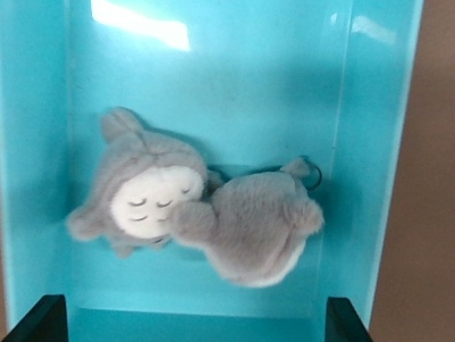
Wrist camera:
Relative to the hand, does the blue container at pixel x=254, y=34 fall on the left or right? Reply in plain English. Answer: right
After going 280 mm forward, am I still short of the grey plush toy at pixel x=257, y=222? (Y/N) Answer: N.
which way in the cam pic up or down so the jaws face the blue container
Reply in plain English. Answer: Looks like up.
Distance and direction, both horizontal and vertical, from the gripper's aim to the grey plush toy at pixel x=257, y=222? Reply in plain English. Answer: 33 mm right and 6 mm up.
